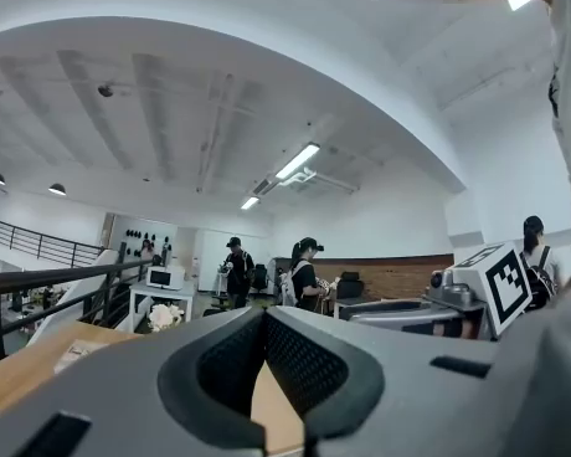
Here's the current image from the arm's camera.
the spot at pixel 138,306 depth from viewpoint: 2.50 m
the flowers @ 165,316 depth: 0.58 m
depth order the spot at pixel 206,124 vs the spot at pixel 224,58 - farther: the spot at pixel 206,124
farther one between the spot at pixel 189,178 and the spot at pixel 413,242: the spot at pixel 189,178
